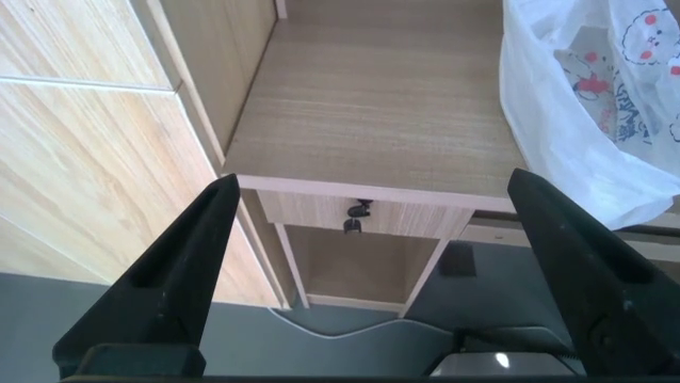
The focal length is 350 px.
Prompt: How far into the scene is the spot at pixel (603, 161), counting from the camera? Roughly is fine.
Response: about 33 cm

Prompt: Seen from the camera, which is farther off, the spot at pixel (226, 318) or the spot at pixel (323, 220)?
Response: the spot at pixel (226, 318)

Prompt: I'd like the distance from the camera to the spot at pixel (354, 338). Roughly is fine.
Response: about 97 cm

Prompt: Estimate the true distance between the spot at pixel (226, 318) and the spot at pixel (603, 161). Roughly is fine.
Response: about 97 cm

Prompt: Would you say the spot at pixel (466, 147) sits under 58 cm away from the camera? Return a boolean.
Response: true

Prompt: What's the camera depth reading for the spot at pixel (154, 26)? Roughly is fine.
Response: about 29 cm

